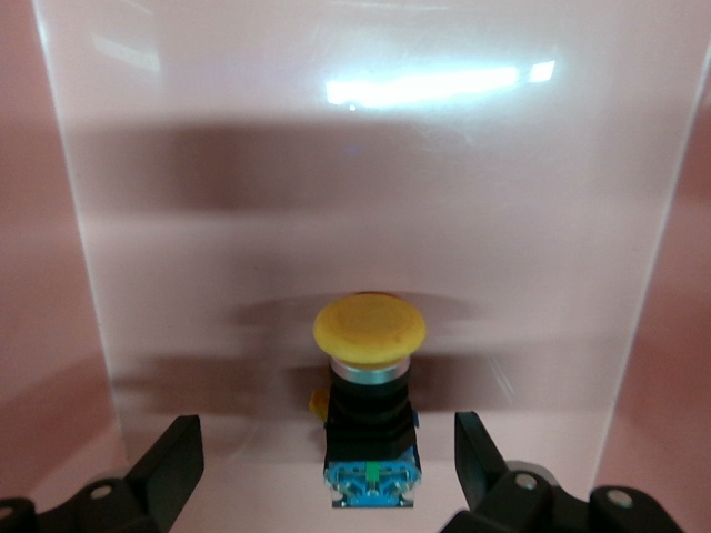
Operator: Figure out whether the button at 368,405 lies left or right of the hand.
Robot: right
